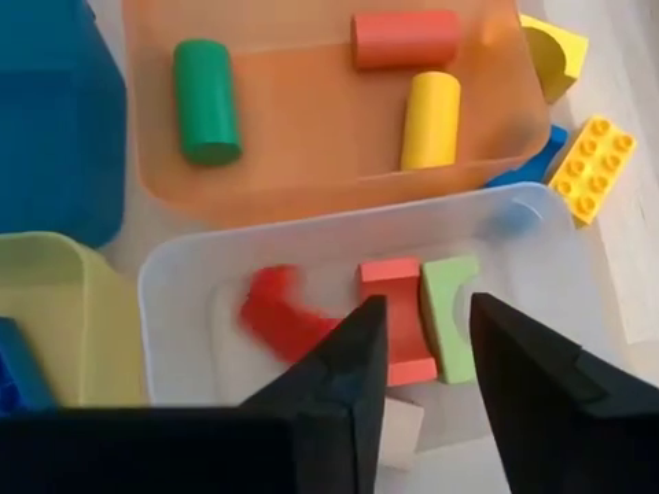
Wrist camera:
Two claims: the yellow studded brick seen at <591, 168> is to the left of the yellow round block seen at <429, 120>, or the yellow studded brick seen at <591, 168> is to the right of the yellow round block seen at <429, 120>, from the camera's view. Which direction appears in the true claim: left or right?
right
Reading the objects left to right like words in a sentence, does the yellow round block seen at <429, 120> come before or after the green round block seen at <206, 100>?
after
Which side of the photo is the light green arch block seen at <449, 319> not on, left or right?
left
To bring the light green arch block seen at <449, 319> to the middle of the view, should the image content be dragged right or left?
left
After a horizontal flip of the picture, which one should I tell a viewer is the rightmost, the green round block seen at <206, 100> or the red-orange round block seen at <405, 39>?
the green round block
